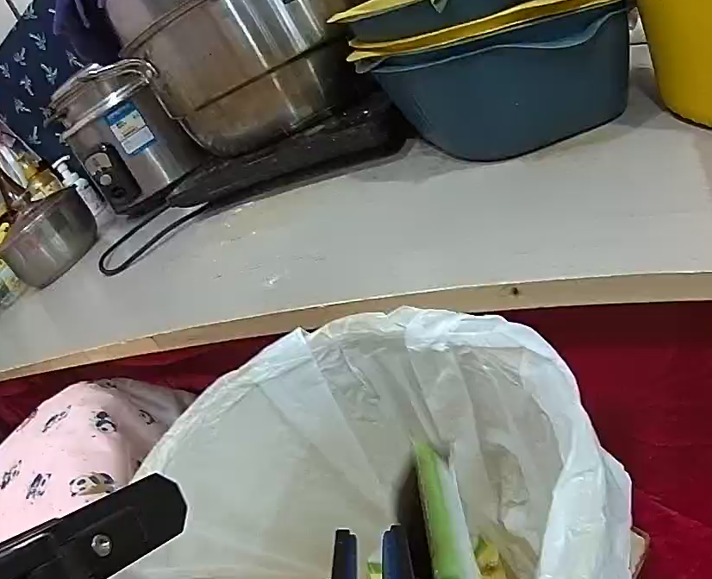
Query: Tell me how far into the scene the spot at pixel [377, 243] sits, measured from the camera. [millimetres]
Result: Approx. 356 mm
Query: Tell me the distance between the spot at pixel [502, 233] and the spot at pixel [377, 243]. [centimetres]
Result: Approx. 8.8 cm
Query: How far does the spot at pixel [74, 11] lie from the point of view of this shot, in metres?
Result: Approx. 0.484 m
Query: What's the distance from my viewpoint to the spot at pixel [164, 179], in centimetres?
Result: Approx. 76.4 cm
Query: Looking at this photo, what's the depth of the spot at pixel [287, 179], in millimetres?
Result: Approx. 546 mm
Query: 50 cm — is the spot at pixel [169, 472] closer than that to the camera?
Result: Yes
